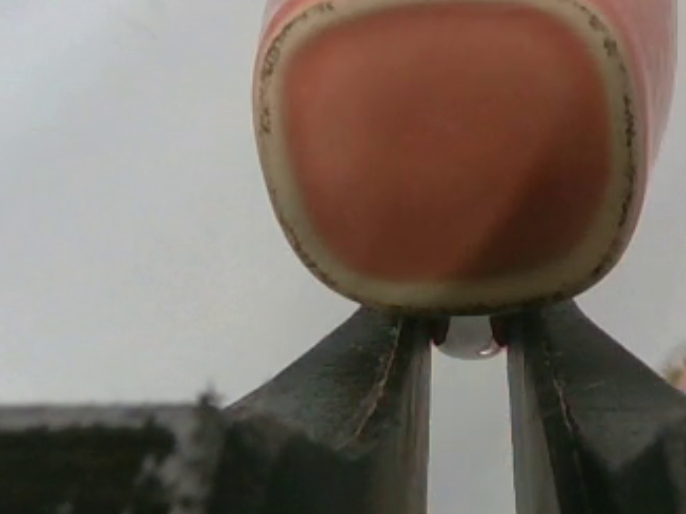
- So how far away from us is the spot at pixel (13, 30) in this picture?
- 62.1 centimeters
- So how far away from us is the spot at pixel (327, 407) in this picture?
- 8.1 centimeters
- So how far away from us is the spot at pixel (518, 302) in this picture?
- 10.1 centimeters
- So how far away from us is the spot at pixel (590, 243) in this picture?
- 9.5 centimeters
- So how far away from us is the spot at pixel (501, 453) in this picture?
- 47.3 centimeters
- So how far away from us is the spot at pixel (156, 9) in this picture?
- 61.6 centimeters
